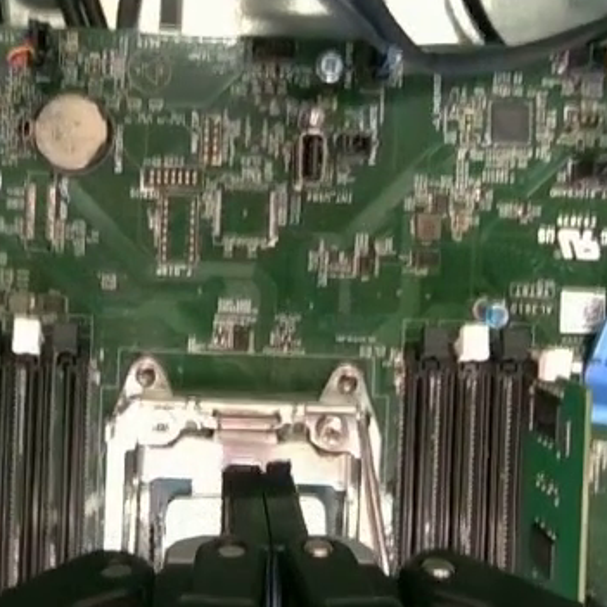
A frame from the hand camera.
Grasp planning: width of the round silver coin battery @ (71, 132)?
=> Roughly 0.021 m.
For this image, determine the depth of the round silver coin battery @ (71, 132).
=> Roughly 0.186 m.
